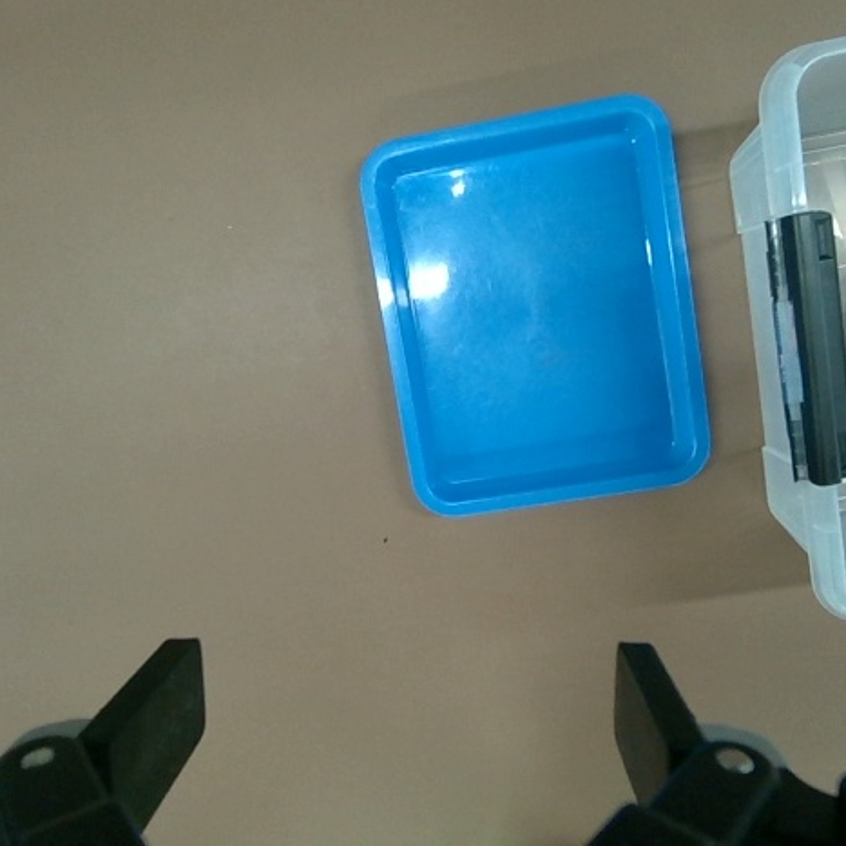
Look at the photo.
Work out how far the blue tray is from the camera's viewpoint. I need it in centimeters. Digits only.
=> 62.3
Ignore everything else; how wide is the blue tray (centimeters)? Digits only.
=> 26.4
